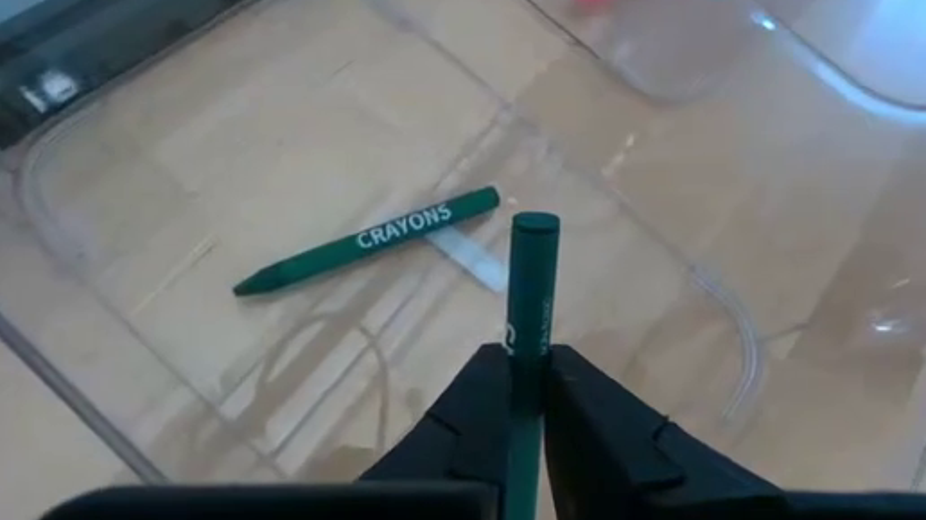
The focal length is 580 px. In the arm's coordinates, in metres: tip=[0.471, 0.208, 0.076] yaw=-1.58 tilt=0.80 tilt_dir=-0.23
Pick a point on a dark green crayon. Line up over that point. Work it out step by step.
Dark green crayon: pixel (460, 208)
Where the gripper would land: (457, 439)
Gap right in the picture ≈ -0.003 m
Gap up in the picture ≈ 0.074 m
Picture right, in the arm's axes = (cos(yaw), sin(yaw)) = (cos(-1.58), sin(-1.58)) = (-0.009, -1.000)
Picture up, in the arm's axes = (-sin(yaw), cos(yaw)) = (1.000, -0.009)
Move = gap right × picture right + gap up × picture up = -0.003 × (-0.009, -1.000) + 0.074 × (1.000, -0.009) = (0.074, 0.002) m
Target = tip + move = (0.471, 0.208) + (0.074, 0.002) = (0.545, 0.210) m
Distance to move = √(0.074² + 0.002²) = 0.074 m
Lined up before moving (within 0.02 m)? 0.074 ≥ 0.02, so no
